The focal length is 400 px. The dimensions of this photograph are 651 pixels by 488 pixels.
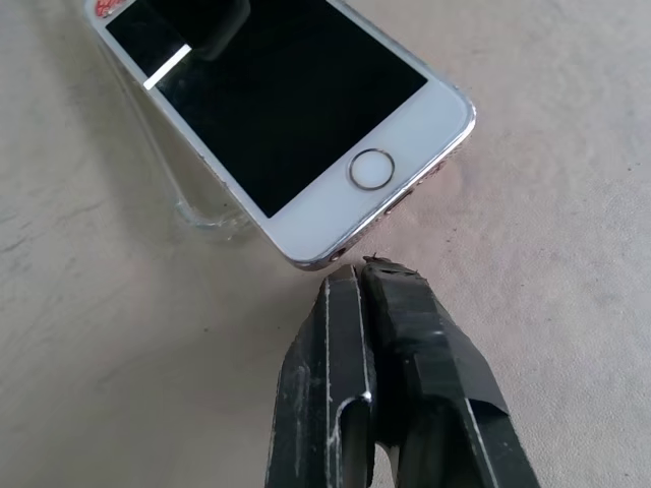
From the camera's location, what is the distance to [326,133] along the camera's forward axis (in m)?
0.097

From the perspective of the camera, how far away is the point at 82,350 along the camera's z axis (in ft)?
0.343

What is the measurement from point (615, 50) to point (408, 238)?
8.9cm

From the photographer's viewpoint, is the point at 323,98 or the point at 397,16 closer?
the point at 323,98

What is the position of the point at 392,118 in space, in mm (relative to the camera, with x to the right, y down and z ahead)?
(17, -29, 94)

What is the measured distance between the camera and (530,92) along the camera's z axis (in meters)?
0.118

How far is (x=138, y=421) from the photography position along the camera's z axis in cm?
9.7

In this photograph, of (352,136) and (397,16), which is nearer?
(352,136)

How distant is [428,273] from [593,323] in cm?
4.0

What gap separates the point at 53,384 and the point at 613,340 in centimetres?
13.9

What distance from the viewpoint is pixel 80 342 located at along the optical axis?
0.346 ft

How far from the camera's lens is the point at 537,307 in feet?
0.319

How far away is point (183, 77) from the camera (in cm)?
11.1

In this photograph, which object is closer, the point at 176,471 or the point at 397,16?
the point at 176,471

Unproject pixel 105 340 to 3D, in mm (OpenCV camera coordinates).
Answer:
(-57, 25, 105)

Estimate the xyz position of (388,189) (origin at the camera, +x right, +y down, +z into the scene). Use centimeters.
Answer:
(1.5, -1.2, 9.0)

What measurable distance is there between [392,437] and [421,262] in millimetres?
50

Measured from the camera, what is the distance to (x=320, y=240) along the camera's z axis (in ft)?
0.297

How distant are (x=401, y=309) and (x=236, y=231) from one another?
57 mm

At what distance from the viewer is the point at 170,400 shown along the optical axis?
9.8cm

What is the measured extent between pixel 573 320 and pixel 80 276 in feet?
0.423
